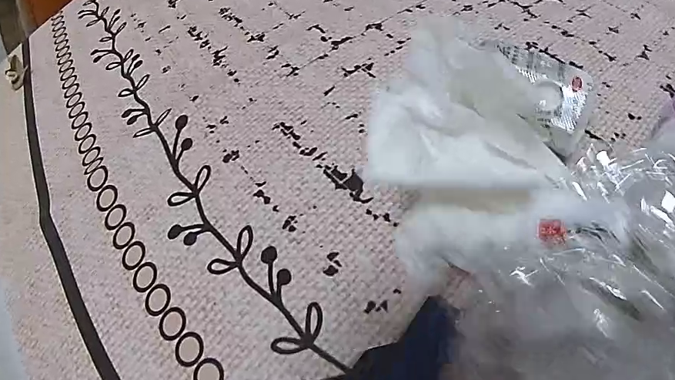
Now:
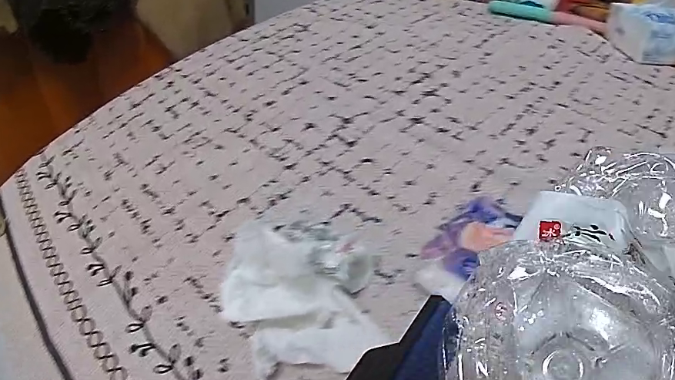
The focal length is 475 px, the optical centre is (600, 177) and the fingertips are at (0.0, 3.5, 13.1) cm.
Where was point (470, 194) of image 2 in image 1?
out of view
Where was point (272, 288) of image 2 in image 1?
[455, 136]
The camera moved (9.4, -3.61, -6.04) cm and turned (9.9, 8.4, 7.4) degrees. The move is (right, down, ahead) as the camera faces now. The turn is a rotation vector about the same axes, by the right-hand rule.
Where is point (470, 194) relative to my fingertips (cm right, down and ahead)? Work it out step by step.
In image 1: out of view, so can't triangulate
Depth by eye ≈ 31.3 cm
Right of the camera ≈ -8.8 cm
Down from the camera ≈ 1.1 cm
From the fingertips = (right, down, depth) - fingertips = (-8.8, 1.1, 31.3) - (0.0, 3.5, 13.1) = (-8.8, -2.4, 18.2) cm
Would the fingertips close on that exact spot? no
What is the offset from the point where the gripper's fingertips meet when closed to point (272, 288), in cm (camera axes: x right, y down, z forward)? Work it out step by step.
In image 1: (455, 136)
Lens distortion: too large to triangulate
Depth by eye ≈ 16.9 cm
Right of the camera ≈ -14.6 cm
Down from the camera ≈ 4.9 cm
From the fingertips = (right, down, depth) - fingertips = (-14.6, 4.9, 16.9) - (0.0, 3.5, 13.1) = (-14.6, 1.4, 3.8) cm
Would the fingertips close on that exact spot? no
